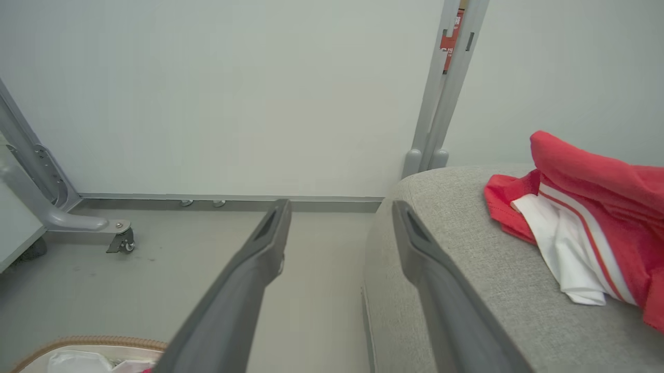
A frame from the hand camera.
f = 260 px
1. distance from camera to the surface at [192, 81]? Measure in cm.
The camera sees the surface at [192, 81] at a depth of 53.9 cm.
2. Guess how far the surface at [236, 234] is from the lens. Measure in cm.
The depth of the surface at [236, 234] is 71.1 cm.
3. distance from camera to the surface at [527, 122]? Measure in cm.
The distance from the camera to the surface at [527, 122] is 60.3 cm.
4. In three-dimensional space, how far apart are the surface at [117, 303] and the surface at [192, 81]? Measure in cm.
The segment joining the surface at [117, 303] and the surface at [192, 81] has a length of 51.4 cm.
